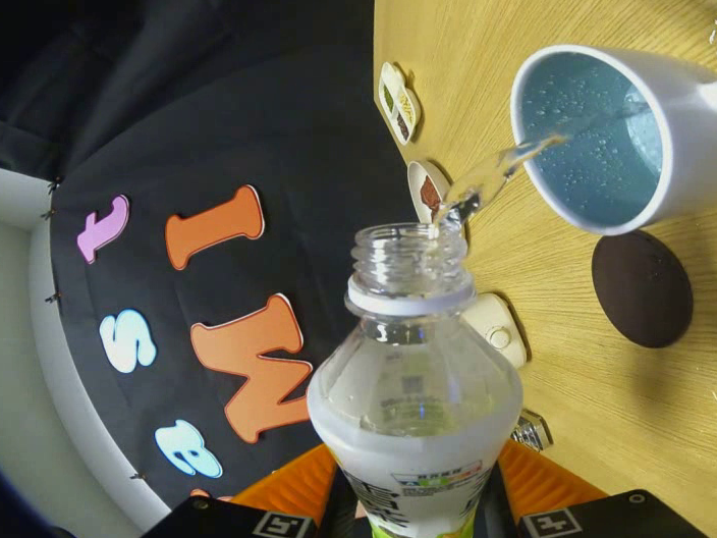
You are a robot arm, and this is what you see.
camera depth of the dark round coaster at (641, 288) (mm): 171
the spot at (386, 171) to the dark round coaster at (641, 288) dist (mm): 673
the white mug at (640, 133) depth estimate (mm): 113
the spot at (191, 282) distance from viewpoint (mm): 795
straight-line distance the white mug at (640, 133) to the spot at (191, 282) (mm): 901
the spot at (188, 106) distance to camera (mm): 875
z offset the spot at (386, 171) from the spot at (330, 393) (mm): 681
